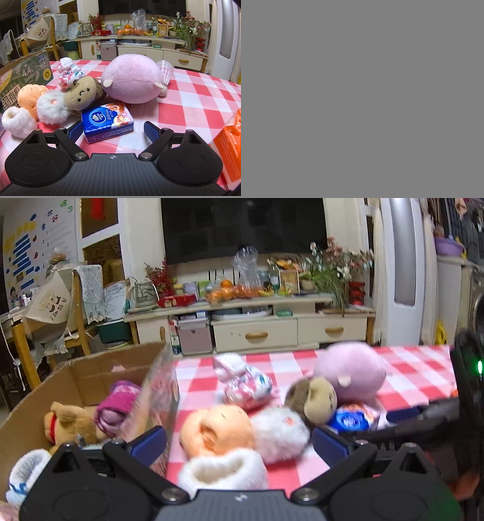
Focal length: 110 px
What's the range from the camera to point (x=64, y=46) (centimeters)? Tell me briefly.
Around 150.3 cm.
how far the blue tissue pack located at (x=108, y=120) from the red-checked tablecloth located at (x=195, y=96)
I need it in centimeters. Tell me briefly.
Straight line: 23.2 cm.
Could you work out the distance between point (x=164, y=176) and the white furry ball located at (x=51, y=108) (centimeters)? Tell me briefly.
The distance is about 17.7 cm.
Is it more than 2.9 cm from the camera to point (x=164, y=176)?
yes
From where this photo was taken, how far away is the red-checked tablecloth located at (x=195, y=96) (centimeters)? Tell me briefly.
23.5 cm from the camera.
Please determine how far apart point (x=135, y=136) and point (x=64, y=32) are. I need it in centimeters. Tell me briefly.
It comes to 172.1 cm.
